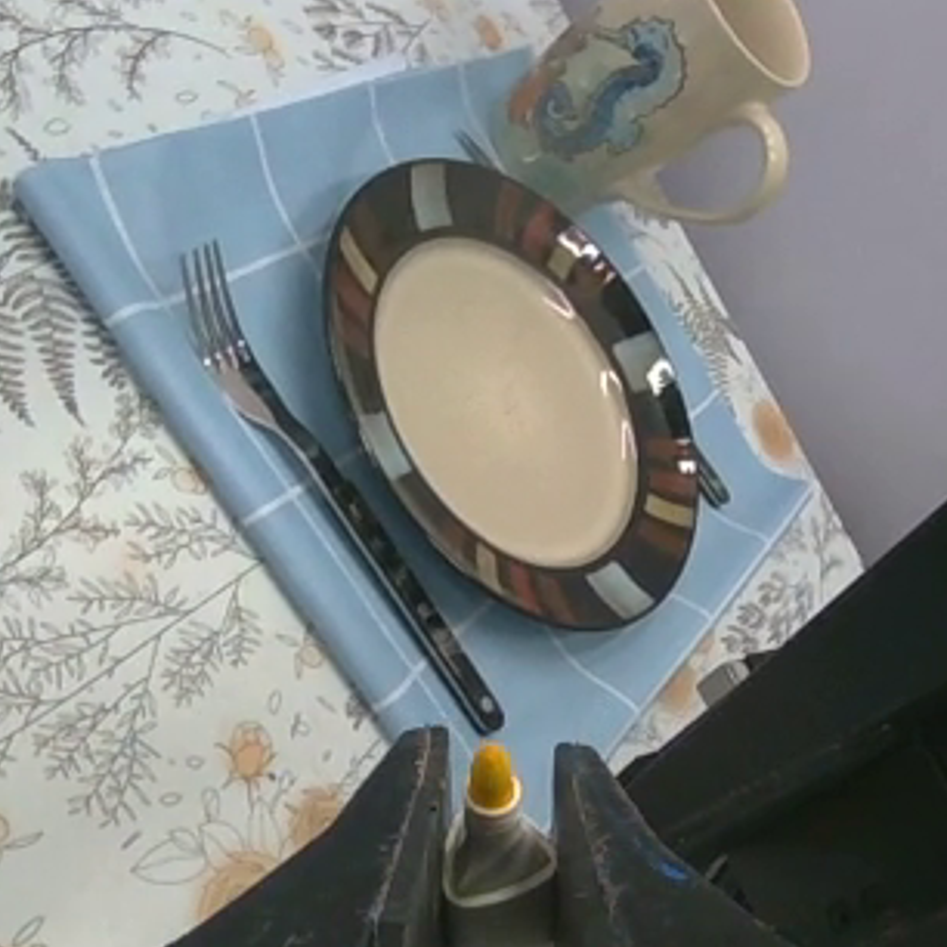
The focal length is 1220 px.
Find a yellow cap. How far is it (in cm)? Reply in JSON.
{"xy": [490, 781], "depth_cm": 13.8}
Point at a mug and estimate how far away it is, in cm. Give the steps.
Position in the image: (691, 44)
Edge pixels: (590, 15), (771, 197)
Size in pixels = sqrt((771 - 590)^2 + (197 - 15)^2) = 257 px
Real size ≈ 12.0 cm
Depth = focal length * real size / size in pixels = 1220 * 12.0 / 257 = 57.0 cm
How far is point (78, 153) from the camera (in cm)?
43.9
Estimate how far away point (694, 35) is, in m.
0.534
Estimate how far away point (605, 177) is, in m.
0.607
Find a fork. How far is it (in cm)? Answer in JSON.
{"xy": [230, 357], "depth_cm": 45.1}
